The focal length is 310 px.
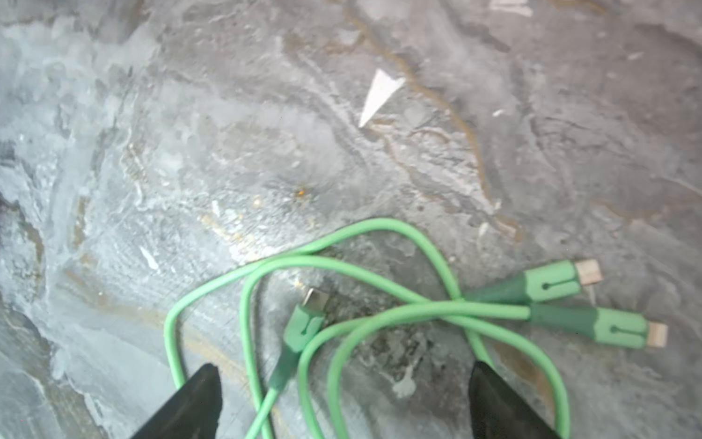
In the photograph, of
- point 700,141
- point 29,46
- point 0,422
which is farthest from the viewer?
point 0,422

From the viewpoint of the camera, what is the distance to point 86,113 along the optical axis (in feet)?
0.439

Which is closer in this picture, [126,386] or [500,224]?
[500,224]

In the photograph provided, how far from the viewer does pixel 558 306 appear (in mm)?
100

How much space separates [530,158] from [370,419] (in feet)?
0.333

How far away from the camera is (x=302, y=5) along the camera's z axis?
0.359 ft

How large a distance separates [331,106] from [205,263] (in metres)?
0.077

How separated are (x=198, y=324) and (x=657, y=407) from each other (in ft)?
0.522

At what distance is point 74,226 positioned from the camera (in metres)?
0.141

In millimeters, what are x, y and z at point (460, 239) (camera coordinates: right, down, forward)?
(37, 6, 106)

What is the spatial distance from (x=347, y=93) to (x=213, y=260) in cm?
8.1

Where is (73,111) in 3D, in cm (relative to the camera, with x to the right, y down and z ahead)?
(-12.3, -4.5, 13.5)

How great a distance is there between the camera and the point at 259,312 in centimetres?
12.5

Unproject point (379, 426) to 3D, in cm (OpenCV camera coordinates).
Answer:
(1.0, 7.0, 11.8)

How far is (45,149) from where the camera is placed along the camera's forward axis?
0.140 metres

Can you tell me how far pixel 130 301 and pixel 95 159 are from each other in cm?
6.0

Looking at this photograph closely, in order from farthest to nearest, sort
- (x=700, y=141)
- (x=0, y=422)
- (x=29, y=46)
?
1. (x=0, y=422)
2. (x=29, y=46)
3. (x=700, y=141)

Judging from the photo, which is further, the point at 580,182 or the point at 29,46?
the point at 29,46

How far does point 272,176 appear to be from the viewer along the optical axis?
0.118 meters

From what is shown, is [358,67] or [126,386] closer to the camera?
[358,67]

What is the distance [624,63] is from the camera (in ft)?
0.300

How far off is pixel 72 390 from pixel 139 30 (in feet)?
0.512

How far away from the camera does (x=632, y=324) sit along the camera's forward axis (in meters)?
0.096
